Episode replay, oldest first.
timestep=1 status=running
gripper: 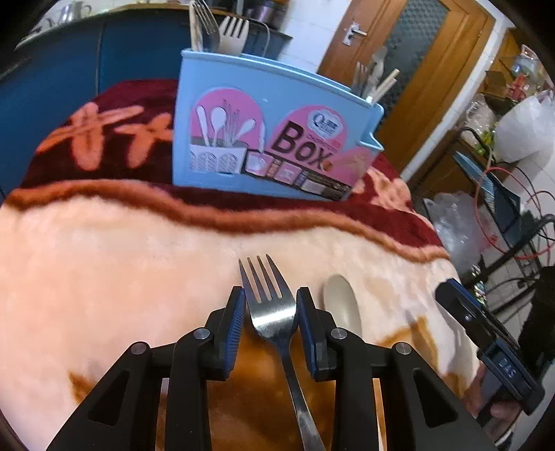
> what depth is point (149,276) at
Close to 113 millimetres.
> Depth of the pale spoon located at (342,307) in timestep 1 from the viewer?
Somewhere near 138 millimetres.
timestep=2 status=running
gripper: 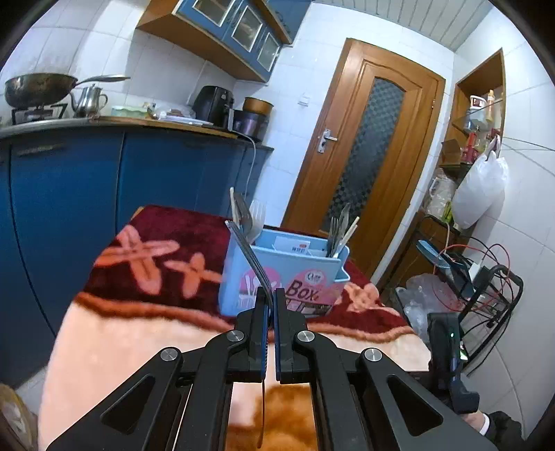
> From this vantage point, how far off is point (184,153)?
It's 778 millimetres away.
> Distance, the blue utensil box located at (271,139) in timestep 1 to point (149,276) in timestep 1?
It comes to 124 millimetres.
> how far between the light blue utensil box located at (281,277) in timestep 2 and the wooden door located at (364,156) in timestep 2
Roughly 1398 millimetres.
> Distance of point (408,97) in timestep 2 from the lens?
It's about 1084 millimetres away.
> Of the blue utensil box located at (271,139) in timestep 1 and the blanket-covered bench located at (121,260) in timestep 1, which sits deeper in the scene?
Probably the blue utensil box.
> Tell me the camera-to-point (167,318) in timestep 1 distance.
I'd estimate 104 millimetres.
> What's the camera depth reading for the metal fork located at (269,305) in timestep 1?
116 millimetres.
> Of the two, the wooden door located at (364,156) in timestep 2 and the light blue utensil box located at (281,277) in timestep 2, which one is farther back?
The wooden door is further away.
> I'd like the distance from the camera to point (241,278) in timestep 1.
It's roughly 133 millimetres from the lens.
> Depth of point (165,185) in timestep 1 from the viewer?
It's 158 millimetres away.
